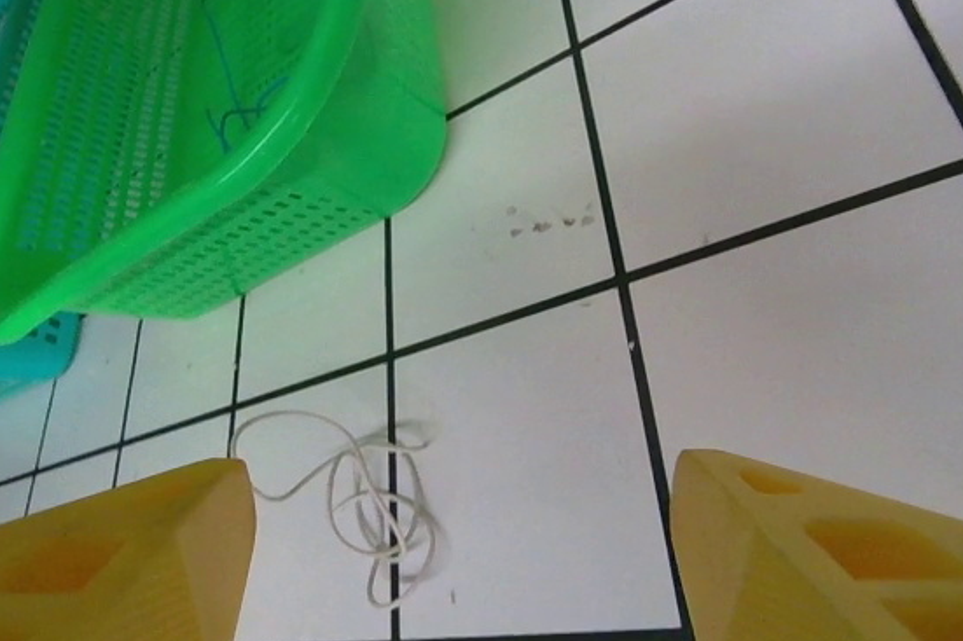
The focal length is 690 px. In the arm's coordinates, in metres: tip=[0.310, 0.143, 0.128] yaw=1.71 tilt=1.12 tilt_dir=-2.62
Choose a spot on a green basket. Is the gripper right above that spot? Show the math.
Green basket: at (376, 145)
Spot straight below the gripper: (748, 555)
Gap right in the picture ≈ -0.087 m
Gap up in the picture ≈ 0.141 m
Picture right, in the arm's axes = (cos(yaw), sin(yaw)) = (cos(1.71), sin(1.71)) = (-0.139, 0.990)
Picture up, in the arm's axes = (-sin(yaw), cos(yaw)) = (-0.990, -0.139)
Move = gap right × picture right + gap up × picture up = -0.087 × (-0.139, 0.990) + 0.141 × (-0.990, -0.139) = (-0.127, -0.106) m
Target = tip + move = (0.310, 0.143) + (-0.127, -0.106) = (0.183, 0.037) m
Length of the move = √((-0.127)² + (-0.106)²) = 0.165 m
Lined up (within 0.02 m)? 0.165 ≥ 0.02, so no
